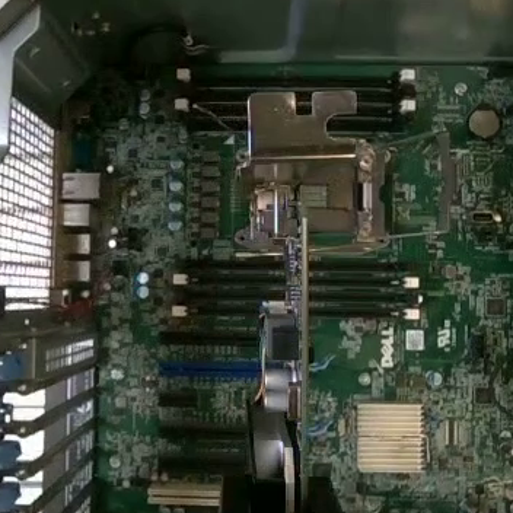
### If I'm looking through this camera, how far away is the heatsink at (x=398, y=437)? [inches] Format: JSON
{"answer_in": 14.4}

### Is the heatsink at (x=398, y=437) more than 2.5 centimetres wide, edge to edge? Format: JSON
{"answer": true}

